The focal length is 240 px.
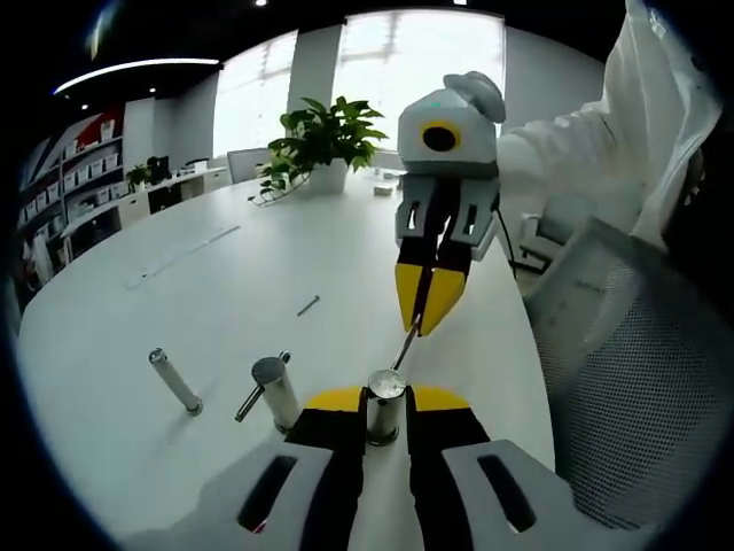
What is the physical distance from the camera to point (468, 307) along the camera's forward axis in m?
0.29

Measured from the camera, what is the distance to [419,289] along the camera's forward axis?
16.3 cm

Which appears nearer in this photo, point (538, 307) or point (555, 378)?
point (555, 378)

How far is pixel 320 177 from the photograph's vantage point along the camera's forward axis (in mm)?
758

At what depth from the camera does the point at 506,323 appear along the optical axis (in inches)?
10.58

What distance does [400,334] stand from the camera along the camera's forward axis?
9.47 inches

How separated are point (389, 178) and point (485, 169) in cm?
121.1

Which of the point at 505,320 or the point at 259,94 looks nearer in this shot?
the point at 505,320

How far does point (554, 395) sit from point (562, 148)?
0.28 m

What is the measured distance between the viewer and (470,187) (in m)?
0.17

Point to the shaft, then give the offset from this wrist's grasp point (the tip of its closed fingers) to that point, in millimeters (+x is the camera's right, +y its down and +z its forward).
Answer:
(385,404), offset (-2, 6, -1)

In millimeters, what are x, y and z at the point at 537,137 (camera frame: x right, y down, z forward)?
(174, -163, 200)

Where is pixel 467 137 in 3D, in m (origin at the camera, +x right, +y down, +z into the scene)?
(0.055, -0.095, 0.134)

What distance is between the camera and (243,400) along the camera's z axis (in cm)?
15.2

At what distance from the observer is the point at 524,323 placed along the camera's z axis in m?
0.27

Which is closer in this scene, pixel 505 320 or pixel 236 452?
pixel 236 452

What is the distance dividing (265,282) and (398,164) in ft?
7.52

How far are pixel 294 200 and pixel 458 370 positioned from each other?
27.00 inches
